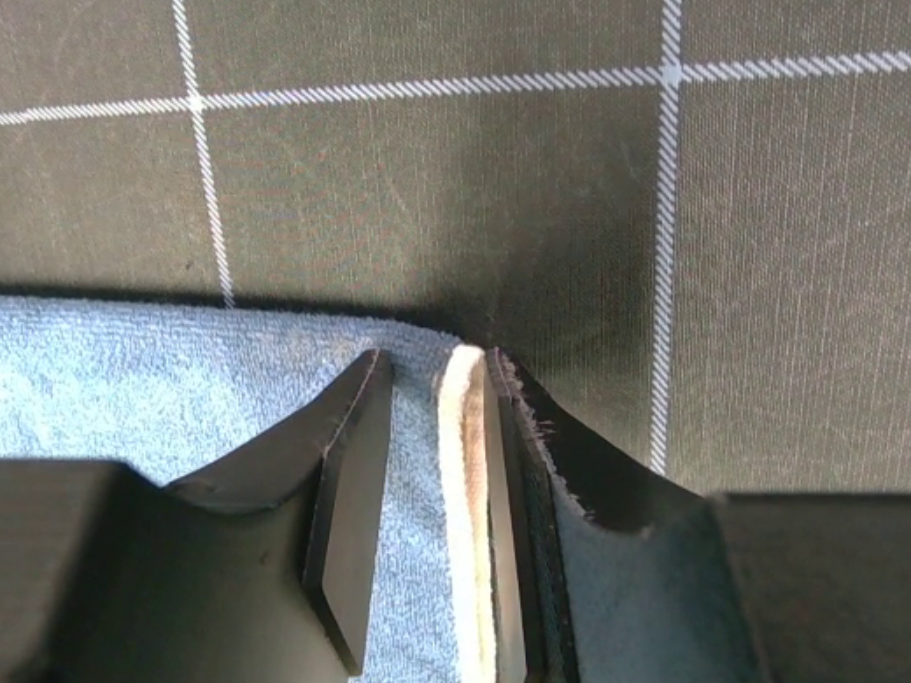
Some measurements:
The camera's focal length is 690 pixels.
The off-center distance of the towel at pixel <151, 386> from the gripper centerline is 0.076 m to the left.
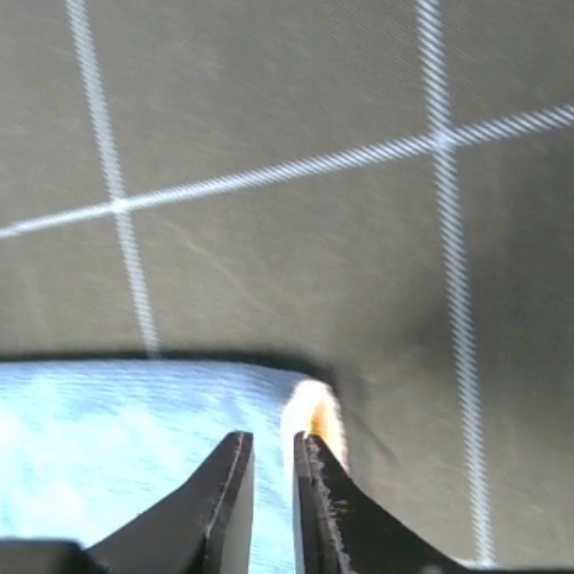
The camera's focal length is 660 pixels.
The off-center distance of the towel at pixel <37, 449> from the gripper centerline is 0.095 m to the left.
